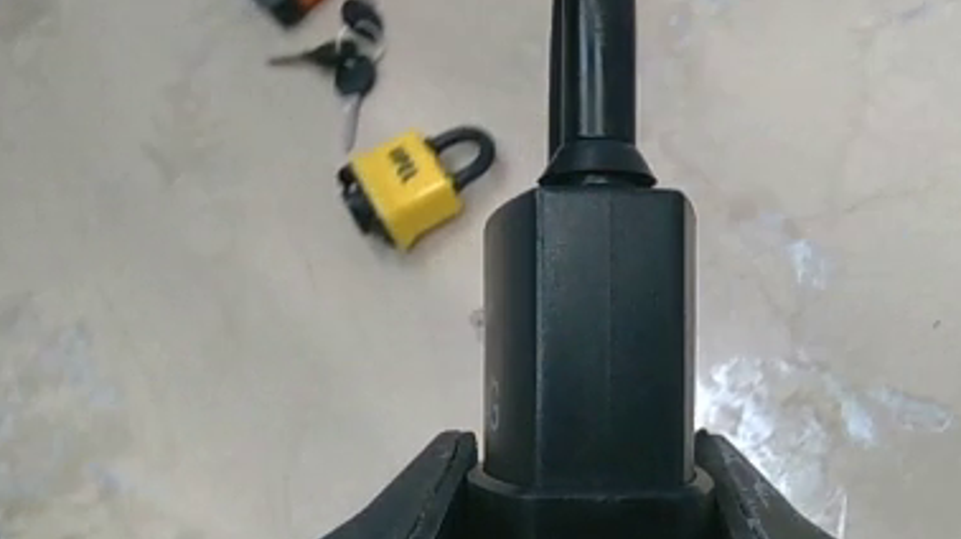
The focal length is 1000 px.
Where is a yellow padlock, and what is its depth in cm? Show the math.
Location: (400, 191)
Opposite edges: (356, 220), (481, 132)
Size in pixels = sqrt((481 - 356)**2 + (220 - 132)**2) = 153 px
Physical size ~ 7.1 cm
Distance from the camera = focal length * physical size / size in pixels = 1000 * 7.1 / 153 = 46.4 cm
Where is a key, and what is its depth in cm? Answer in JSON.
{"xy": [354, 77], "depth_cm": 50.2}
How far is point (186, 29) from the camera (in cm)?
55.4
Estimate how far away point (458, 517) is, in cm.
11.7
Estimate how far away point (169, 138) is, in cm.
52.2
